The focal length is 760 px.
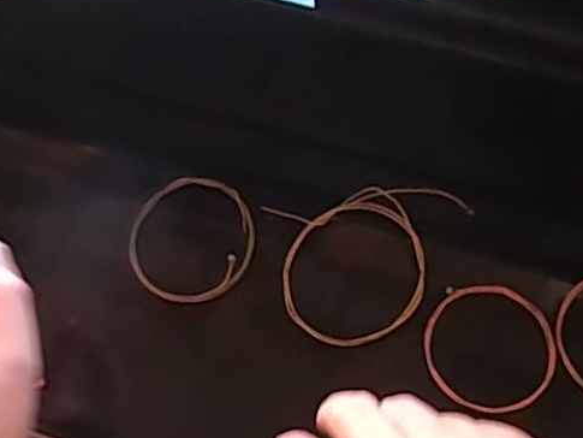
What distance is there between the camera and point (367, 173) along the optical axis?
0.540 meters

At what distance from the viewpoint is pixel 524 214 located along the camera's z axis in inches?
19.98

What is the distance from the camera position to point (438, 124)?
517mm

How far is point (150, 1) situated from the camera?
52.3cm

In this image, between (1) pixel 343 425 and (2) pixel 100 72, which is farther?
(2) pixel 100 72

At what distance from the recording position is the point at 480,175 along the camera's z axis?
20.39 inches

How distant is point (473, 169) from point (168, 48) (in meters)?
0.222

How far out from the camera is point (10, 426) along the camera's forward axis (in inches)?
12.22

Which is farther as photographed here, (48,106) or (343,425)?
(48,106)

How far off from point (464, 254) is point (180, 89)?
0.229 m

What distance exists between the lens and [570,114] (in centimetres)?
47.3

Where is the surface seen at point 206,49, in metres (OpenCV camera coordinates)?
(-0.057, -0.114, 0.536)

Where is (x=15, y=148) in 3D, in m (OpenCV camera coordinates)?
(-0.184, -0.046, 0.528)

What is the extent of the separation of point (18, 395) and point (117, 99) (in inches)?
10.76

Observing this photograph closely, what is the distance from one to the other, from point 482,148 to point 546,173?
4.5 centimetres

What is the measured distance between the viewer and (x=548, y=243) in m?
0.501

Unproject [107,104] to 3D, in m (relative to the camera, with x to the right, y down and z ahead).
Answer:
(-0.125, -0.077, 0.541)

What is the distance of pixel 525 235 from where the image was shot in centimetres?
51.1

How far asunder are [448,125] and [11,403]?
330 millimetres

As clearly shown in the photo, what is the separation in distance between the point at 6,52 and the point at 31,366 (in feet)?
0.862

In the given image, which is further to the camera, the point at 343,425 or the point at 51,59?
the point at 51,59
